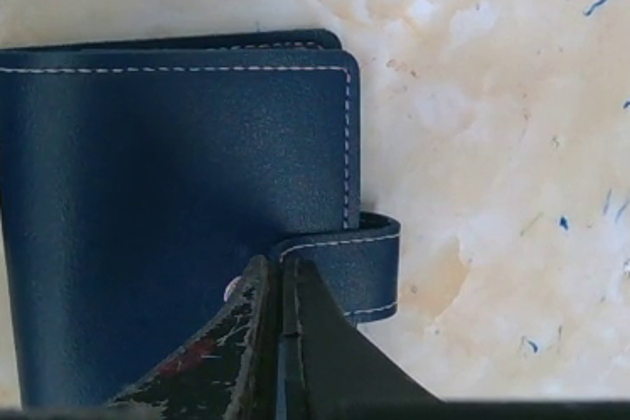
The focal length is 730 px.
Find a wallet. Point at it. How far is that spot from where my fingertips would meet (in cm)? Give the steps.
Where the fingertips would meet: at (286, 271), depth ≈ 14.9 cm
Wallet: at (177, 140), depth ≈ 14.6 cm
Forward = object depth - fingertip depth = 14.6 - 14.9 = -0.3 cm
Right of the fingertips ≈ -2.2 cm
Down from the fingertips ≈ -2.6 cm
Distance = √(forward² + right² + down²) = √((-0.3)² + (-2.2)² + (-2.6)²) = 3.4 cm
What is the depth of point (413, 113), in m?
0.176
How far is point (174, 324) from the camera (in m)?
0.155
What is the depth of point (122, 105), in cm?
14.2
